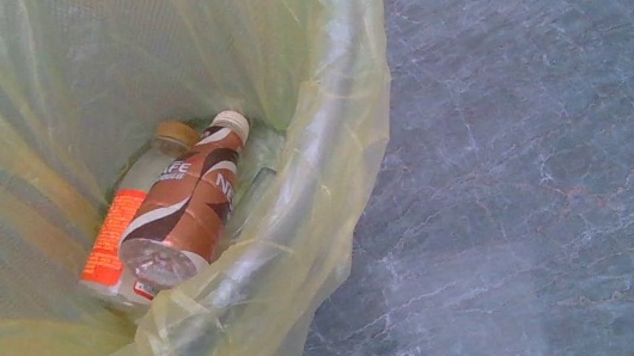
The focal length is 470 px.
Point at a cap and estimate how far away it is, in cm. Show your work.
Position in the image: (230, 118)
Edges: (218, 114), (248, 132)
Apparent size = √((248 − 218)² + (132 − 114)²) = 35 px
Real size ≈ 2.9 cm
Distance from the camera = focal length × real size / apparent size = 470 × 2.9 / 35 = 38.9 cm
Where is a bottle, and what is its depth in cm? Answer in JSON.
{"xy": [168, 243], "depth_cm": 28.9}
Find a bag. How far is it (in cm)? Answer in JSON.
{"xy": [59, 40], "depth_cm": 29.0}
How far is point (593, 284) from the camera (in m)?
0.343
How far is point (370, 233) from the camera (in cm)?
38.2
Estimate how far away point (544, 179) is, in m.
0.370
